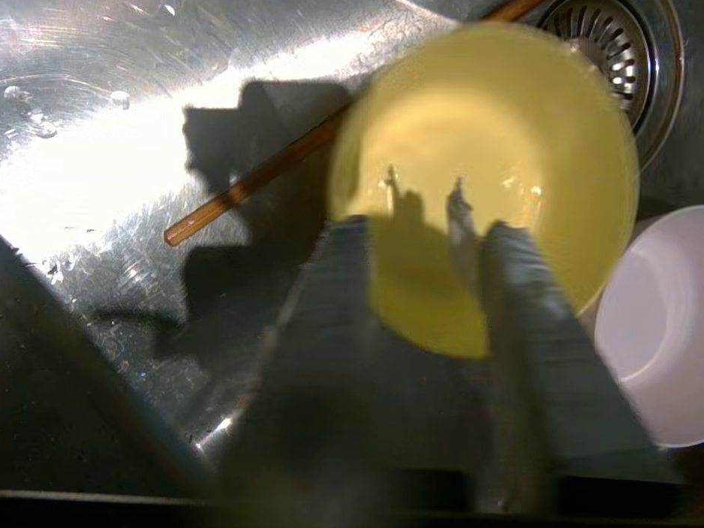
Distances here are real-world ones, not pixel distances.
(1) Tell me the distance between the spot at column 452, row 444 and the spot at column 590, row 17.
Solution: 22.0 cm
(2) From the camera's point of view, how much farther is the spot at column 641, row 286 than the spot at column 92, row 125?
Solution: 8.6 cm
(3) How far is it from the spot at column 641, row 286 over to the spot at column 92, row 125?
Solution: 26.9 cm
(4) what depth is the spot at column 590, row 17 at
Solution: 21.9 cm
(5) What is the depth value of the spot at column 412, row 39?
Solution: 20.0 cm
